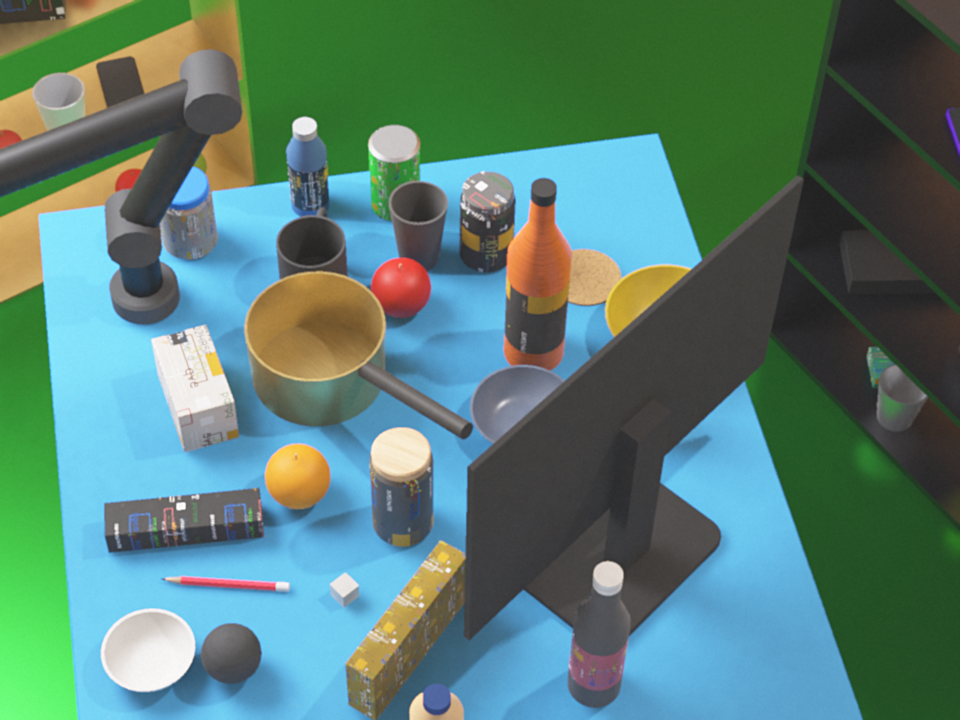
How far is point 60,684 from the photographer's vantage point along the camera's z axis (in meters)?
3.058

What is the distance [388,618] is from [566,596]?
0.757 feet

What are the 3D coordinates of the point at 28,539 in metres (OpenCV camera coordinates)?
(-0.745, 0.296, 3.221)

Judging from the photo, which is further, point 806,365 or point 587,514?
point 806,365

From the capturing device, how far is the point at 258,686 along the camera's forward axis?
216.2 cm

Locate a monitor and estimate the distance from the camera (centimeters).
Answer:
(624, 442), 205.1 centimeters

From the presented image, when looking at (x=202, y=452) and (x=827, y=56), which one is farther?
(x=827, y=56)

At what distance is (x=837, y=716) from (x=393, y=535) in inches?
21.22

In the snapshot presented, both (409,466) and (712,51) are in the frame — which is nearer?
(409,466)

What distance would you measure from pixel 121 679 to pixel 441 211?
732 millimetres

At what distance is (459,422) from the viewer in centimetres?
223.5

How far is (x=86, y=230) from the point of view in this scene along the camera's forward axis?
2.570 meters

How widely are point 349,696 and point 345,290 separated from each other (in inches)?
21.21

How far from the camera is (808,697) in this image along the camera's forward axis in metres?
2.166

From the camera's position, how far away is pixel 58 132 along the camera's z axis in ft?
7.187

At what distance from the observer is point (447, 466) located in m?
2.348

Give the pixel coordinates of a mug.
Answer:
(311,246)

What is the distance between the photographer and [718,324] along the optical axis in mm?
2096

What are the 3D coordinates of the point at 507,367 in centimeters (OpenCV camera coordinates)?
(3.4, 0.9, 239.9)
